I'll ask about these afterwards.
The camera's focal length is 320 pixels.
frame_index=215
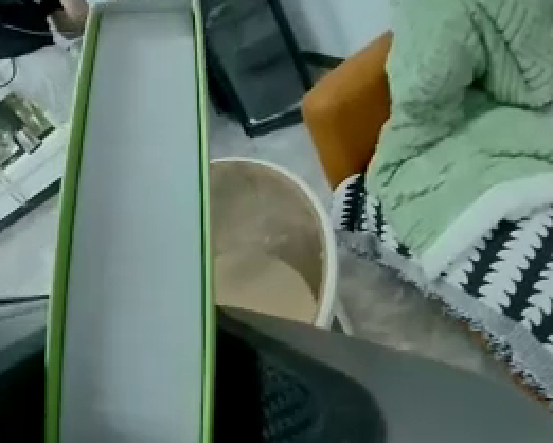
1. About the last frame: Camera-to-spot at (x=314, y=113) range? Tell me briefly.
Somewhere near 22.4 inches.
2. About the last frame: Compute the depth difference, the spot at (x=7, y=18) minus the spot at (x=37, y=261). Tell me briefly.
Approximately -35.6 inches.
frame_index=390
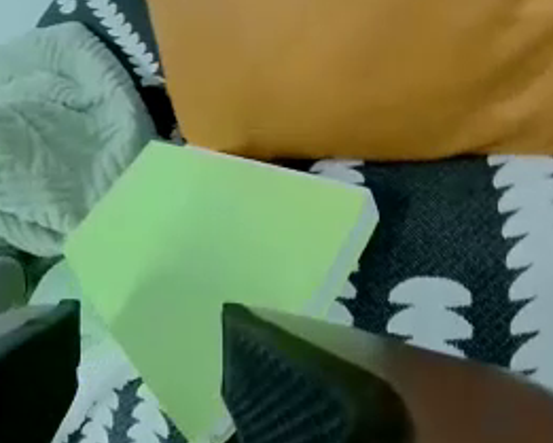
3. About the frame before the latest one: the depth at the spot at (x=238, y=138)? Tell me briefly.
The spot at (x=238, y=138) sits about 63.3 inches away.
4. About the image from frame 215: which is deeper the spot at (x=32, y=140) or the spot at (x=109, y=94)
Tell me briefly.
The spot at (x=32, y=140) lies farther out.
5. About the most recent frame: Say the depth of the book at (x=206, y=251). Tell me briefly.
The camera is 8.3 inches from the book at (x=206, y=251).
